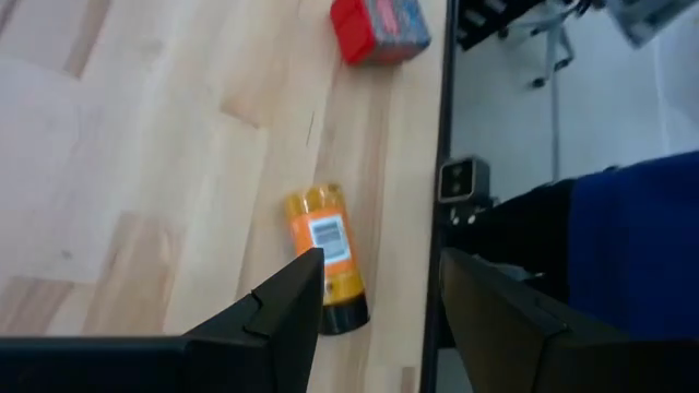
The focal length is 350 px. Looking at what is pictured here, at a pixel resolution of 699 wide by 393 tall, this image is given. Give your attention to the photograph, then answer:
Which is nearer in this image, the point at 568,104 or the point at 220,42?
the point at 220,42

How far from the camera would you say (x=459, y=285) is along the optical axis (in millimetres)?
91

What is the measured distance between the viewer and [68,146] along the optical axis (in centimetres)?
22.4

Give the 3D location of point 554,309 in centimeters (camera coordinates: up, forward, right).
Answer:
(-2.1, 6.8, 3.9)

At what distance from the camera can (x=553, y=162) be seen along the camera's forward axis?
2.13 meters

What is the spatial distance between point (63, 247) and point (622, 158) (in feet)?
10.77

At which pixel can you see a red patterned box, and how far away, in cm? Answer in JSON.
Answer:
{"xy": [380, 26], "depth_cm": 32.2}

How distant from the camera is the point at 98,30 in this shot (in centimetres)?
24.4

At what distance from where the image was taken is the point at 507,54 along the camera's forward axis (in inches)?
81.09

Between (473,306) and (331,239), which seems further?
(331,239)

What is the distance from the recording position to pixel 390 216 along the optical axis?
0.35m

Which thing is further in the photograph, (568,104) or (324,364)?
(568,104)

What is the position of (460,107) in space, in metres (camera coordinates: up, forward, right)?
(0.464, 1.770, 0.541)

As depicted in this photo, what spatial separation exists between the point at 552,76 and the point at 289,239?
2550 mm

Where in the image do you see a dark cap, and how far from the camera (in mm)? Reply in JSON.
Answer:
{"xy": [346, 316], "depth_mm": 256}

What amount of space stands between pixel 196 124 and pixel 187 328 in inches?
5.80

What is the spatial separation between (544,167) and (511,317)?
2292mm

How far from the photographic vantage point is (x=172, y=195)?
9.87 inches

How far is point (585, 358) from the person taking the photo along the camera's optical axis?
0.05m
